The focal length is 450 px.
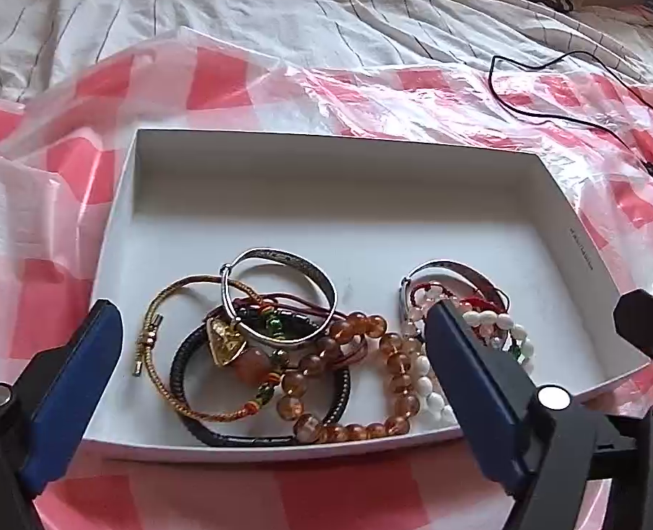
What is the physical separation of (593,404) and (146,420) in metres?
0.242

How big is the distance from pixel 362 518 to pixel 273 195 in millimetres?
190

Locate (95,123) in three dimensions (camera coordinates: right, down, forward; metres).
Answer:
(-0.161, -0.095, 0.268)

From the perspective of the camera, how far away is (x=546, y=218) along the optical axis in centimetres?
30.2

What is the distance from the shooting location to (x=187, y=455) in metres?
0.145

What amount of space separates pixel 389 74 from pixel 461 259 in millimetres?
251

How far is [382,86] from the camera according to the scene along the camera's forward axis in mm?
414

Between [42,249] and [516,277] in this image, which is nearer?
[42,249]

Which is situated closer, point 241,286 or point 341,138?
point 241,286

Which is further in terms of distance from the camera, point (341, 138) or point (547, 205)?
point (547, 205)

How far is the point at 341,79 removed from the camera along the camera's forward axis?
16.16 inches

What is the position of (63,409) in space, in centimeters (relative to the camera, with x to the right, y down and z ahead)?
(-5.2, 3.2, 7.6)

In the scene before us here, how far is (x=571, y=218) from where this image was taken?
0.907 feet

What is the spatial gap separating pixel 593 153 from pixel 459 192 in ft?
0.638

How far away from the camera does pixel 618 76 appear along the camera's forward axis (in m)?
0.607

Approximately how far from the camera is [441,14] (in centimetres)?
61.0

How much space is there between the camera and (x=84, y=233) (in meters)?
0.223

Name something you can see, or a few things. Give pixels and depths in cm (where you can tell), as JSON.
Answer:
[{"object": "amber bead bracelet", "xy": [375, 371]}, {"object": "gold cord bracelet", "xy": [169, 317]}, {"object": "black cord", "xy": [195, 393]}, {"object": "white tray", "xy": [346, 166], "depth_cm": 28.2}]
